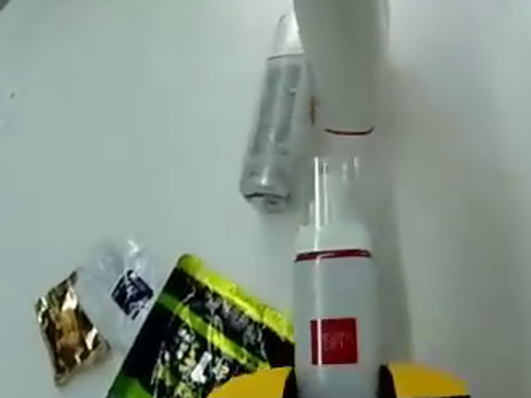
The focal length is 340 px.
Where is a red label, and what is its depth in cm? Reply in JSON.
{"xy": [332, 334], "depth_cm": 10.1}
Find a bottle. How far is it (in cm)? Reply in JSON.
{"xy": [335, 269], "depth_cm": 10.9}
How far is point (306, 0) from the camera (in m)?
0.081
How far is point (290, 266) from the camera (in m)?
0.165
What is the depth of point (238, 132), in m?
0.196
